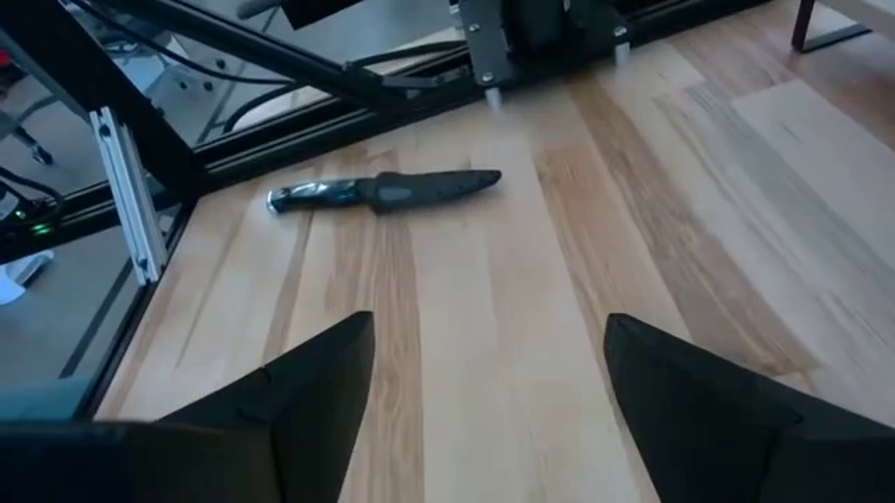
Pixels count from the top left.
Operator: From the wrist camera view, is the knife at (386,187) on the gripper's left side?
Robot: Yep.
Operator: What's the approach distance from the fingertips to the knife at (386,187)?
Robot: 22.8 centimeters.
